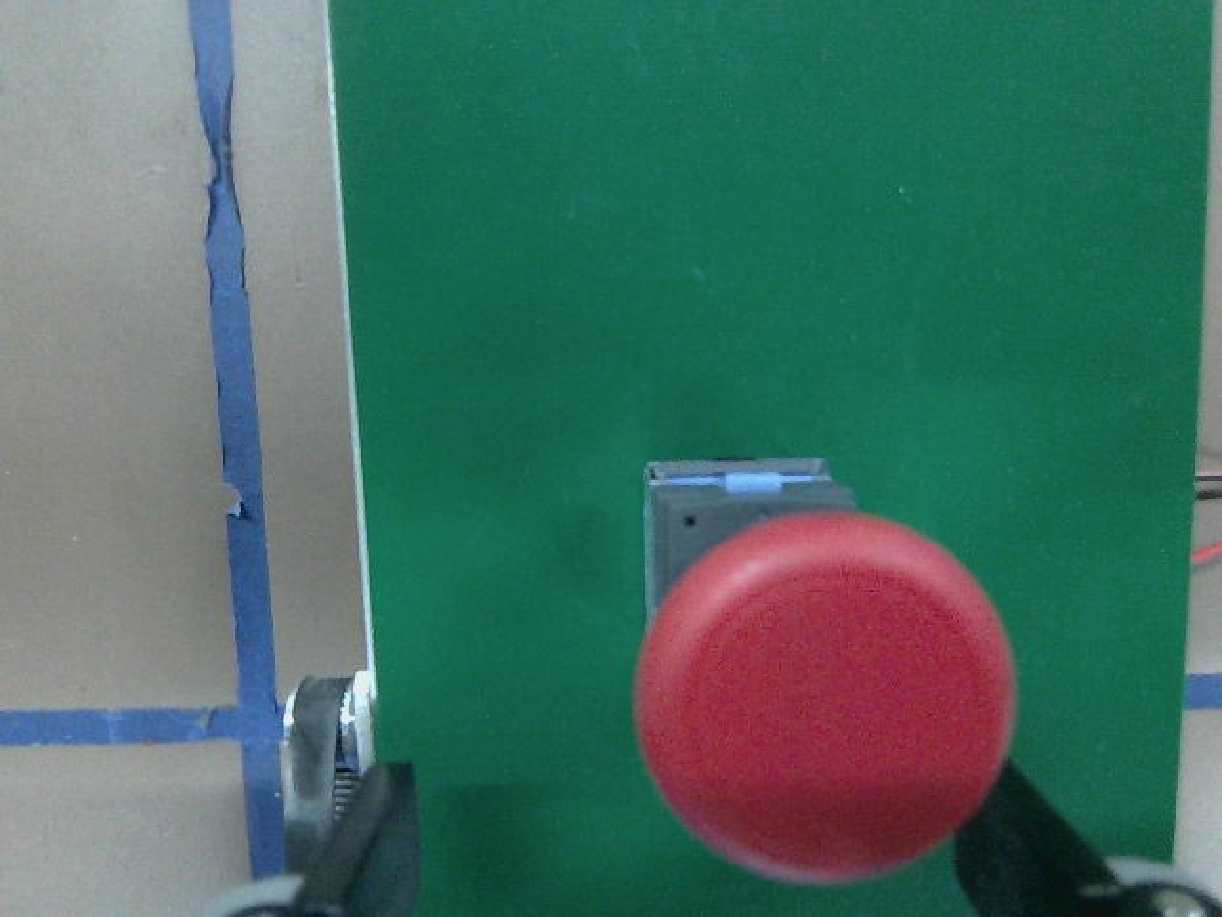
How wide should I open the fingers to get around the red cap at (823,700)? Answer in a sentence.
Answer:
I'd put it at 44 millimeters.
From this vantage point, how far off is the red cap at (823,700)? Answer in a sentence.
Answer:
It's about 100 millimeters away.
